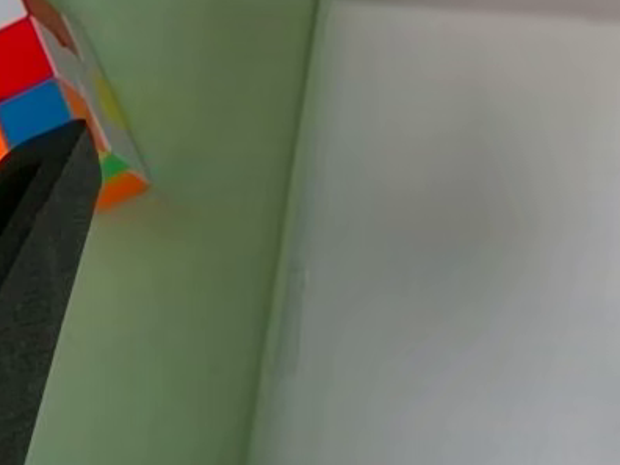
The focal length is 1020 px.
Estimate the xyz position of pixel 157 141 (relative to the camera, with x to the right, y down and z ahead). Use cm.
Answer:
(-4.6, -2.8, 31.4)

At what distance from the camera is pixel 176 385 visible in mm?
300

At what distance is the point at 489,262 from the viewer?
29.3cm

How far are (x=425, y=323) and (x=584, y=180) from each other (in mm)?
63

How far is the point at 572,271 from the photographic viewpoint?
11.36 inches

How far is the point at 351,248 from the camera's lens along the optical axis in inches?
11.82

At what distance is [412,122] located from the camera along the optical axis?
30.5 centimetres

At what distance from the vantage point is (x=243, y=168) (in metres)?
0.31

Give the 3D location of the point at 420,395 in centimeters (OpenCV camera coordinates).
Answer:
(3.2, 4.6, 28.9)

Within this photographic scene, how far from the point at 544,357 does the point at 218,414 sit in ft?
0.31

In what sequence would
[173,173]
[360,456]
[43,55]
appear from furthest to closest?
[173,173], [360,456], [43,55]

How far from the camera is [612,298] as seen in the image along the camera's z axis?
0.935ft

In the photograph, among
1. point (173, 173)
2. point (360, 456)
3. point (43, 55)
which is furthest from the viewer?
point (173, 173)

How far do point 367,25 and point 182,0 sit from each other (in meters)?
0.06

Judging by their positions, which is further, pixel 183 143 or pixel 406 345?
pixel 183 143

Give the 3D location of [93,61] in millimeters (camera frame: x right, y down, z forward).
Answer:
(-64, -52, 310)

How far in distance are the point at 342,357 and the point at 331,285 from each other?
0.02m

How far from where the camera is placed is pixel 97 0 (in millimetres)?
325

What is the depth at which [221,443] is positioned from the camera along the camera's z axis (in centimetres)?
29.5

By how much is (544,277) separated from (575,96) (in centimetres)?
5.6

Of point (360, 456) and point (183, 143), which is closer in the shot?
point (360, 456)

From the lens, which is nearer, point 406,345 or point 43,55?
point 43,55

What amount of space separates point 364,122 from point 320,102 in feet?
0.05
